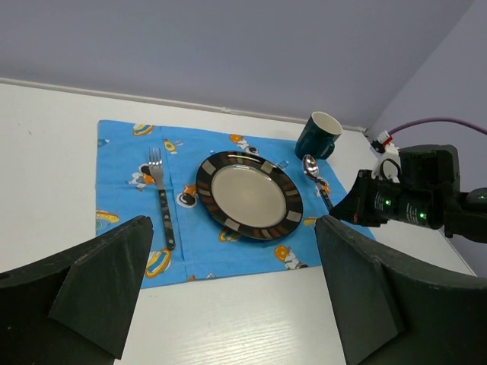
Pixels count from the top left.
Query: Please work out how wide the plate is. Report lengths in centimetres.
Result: 21.9 cm.
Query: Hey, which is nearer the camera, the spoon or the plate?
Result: The plate.
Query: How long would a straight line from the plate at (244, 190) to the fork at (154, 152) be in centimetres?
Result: 19.2 cm.
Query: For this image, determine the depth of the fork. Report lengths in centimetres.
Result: 58.5 cm.
